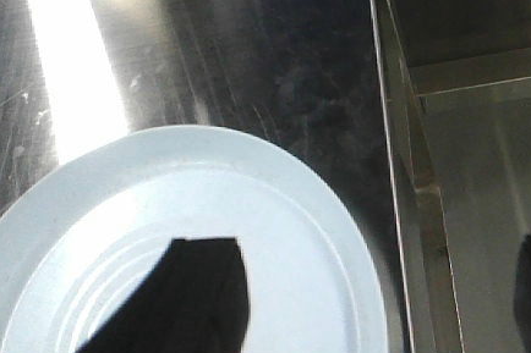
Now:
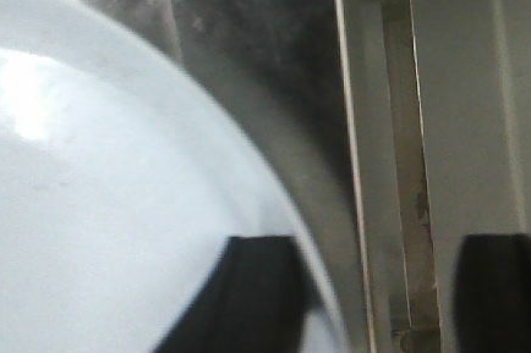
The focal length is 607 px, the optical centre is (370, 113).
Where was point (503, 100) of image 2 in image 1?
out of view
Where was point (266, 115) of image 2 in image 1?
[352, 196]
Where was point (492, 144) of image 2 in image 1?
out of view
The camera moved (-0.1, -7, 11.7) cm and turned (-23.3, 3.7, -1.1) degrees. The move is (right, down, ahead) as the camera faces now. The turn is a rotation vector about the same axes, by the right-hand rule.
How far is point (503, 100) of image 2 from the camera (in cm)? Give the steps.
Match in image 1: out of view, so can't triangulate
Estimated depth ≈ 91.2 cm
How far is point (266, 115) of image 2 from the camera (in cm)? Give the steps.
Match in image 1: (352, 196)
Lens distortion: small
With the camera's turn undone = (352, 196) rotated by (23.3, -3.7, 1.1) degrees = (312, -57)
Shift in y = -57 − 115 = -172 px
Pixels from centre = -57 − 113 = -170 px
Depth = (focal length × move down − pixels from centre × move ahead) ÷ shift = (607 × (-7) − (-170) × 11.7) ÷ (-172) = (-4249 − (-1989)) ÷ (-172) = -2260 ÷ (-172) = 13.1 cm
